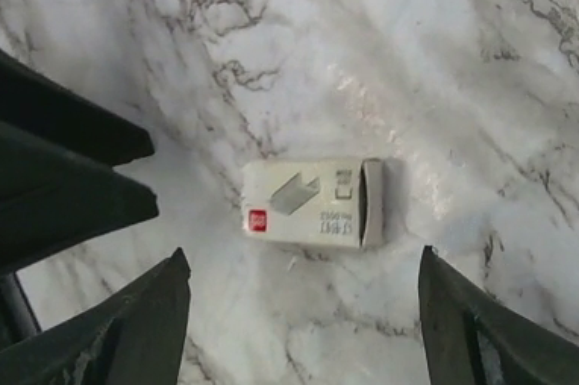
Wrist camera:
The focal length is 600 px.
Query: Along the gripper's axis, how far is the box located at (325, 202) ahead of the jaws?
Options: 2.5 cm | 11.6 cm | 5.3 cm | 1.1 cm
Result: 5.3 cm
Query: Work out how far left or right the box located at (325, 202) is from the claw.
Result: Right by 0.6 cm
